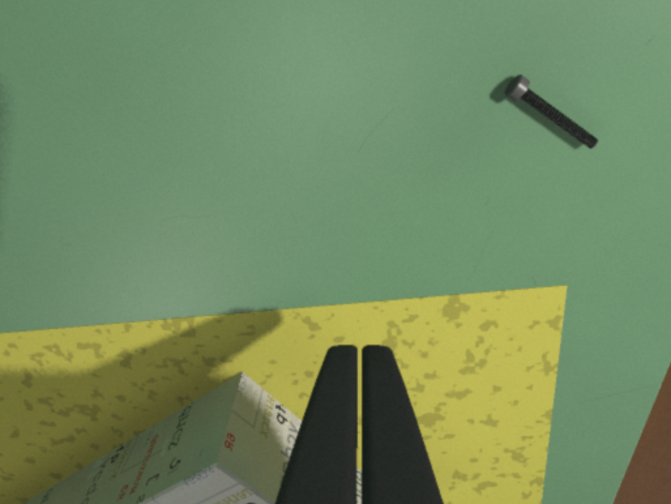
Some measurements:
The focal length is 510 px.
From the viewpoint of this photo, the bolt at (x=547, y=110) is 12.0cm away.
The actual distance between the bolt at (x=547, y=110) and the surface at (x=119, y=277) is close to 13.0cm.
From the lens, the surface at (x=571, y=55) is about 11.7cm away.
